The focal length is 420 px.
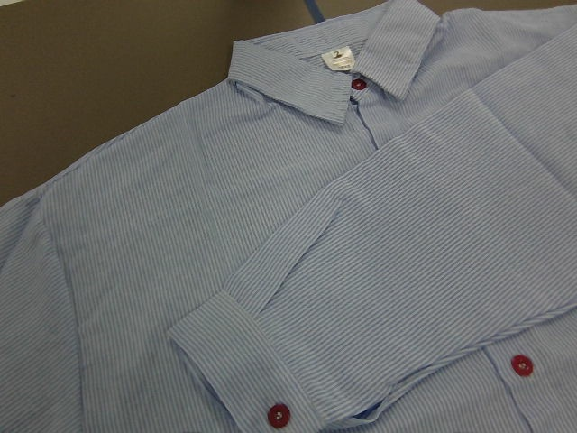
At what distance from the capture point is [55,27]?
0.385m

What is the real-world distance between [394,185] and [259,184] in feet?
0.334

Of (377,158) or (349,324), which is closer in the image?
(349,324)

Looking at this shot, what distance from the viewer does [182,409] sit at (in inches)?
9.91

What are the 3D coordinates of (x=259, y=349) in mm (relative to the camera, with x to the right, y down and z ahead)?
(-19, 85, 265)

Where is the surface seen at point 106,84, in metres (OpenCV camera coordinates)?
(-0.157, -0.112, 0.358)

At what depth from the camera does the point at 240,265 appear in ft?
0.958

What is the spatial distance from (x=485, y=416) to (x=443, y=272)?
0.294 ft

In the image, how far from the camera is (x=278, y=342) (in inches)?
10.52

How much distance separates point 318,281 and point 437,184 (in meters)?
0.118

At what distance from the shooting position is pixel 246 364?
0.261 m

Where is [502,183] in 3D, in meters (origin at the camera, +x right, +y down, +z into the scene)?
(0.161, -0.024, 0.314)

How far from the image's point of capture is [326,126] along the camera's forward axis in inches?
13.31

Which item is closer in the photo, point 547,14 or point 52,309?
point 52,309

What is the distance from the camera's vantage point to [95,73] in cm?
36.2

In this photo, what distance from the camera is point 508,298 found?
0.277 metres

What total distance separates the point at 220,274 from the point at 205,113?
0.139 m

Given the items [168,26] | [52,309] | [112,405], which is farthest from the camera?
[168,26]

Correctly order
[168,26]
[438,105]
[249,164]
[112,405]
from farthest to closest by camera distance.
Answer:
[168,26], [438,105], [249,164], [112,405]

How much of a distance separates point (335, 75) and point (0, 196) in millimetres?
283

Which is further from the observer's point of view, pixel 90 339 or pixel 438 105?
pixel 438 105

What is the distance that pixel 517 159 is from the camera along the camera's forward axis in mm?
323

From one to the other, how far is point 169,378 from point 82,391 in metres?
0.054
